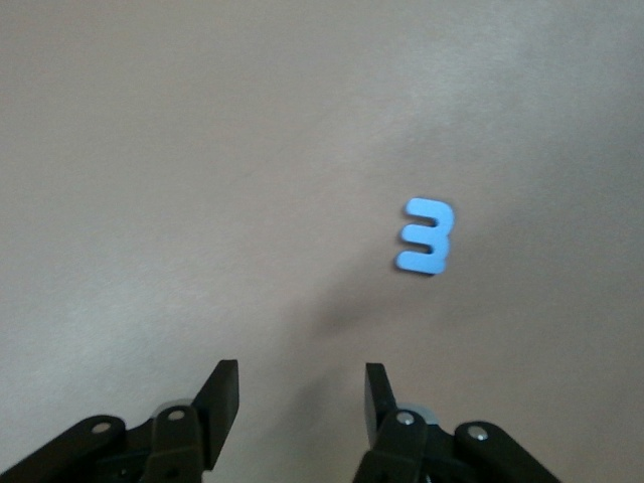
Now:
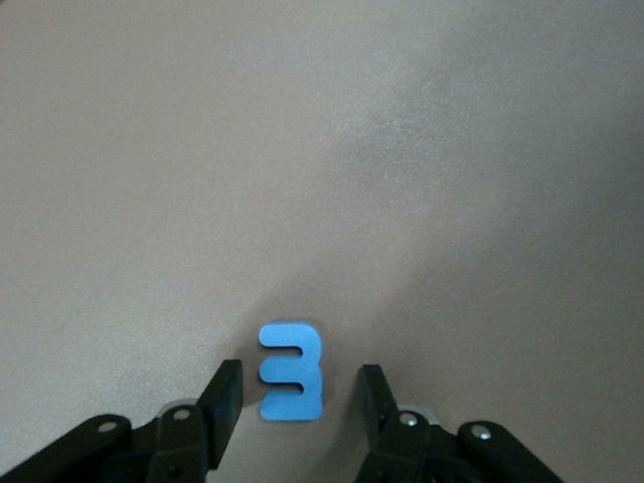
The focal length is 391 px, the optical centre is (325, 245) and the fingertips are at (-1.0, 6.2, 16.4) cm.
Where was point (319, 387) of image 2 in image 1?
[445, 252]
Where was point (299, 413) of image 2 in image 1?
[426, 266]
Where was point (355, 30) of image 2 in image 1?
out of view
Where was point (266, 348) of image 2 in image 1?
[409, 216]
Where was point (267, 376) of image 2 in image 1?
[406, 237]
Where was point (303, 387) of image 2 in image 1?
[431, 249]
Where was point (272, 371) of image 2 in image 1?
[410, 234]
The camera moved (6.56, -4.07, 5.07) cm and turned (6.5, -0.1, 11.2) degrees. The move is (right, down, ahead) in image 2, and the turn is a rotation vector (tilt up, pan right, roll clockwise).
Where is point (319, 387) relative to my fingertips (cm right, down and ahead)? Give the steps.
Same point in image 1: (445, 252)
Lens distortion: small
Corrected for the turn = (445, 252) rotated by (-6.5, 0.1, -11.2) degrees = (450, 273)
Parallax in x = 450 − 319 = 131 px
Pixels from centre = 450 − 325 = 125 px
Depth = (focal length × move right − pixels from centre × move ahead) / parallax = (391 × 6.56 − 125 × 5.07) / 131 = (2564.96 − 633.75) / 131 = 1931.21 / 131 = 14.7 cm
Right of the camera = (x − centre x) × depth / focal length = (319 − 325) × 14.7 / 391 = -0.2 cm
Down from the camera = (y − centre y) × depth / focal length = (387 − 245) × 14.7 / 391 = 5.3 cm
Offset = (right, down, depth) − fingertips = (-0.2, 5.3, 14.7) − (-1.0, 6.2, 16.4) = (0.8, -0.9, -1.7) cm
Between the fingers? yes
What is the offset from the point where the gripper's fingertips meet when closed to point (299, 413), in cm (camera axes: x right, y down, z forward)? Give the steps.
Same point in image 1: (426, 266)
Lens distortion: small
Corrected for the turn = (426, 266) rotated by (-6.5, 0.1, -11.2) degrees = (434, 290)
Parallax in x = 434 − 299 = 135 px
Pixels from centre = 434 − 325 = 109 px
Depth = (focal length × move right − pixels from centre × move ahead) / parallax = (391 × 6.56 − 109 × 5.07) / 135 = (2564.96 − 552.63) / 135 = 2012.33 / 135 = 14.9 cm
Right of the camera = (x − centre x) × depth / focal length = (299 − 325) × 14.9 / 391 = -1.0 cm
Down from the camera = (y − centre y) × depth / focal length = (413 − 245) × 14.9 / 391 = 6.4 cm
Offset = (right, down, depth) − fingertips = (-1.0, 6.4, 14.9) − (-1.0, 6.2, 16.4) = (0.0, 0.2, -1.5) cm
Between the fingers? yes
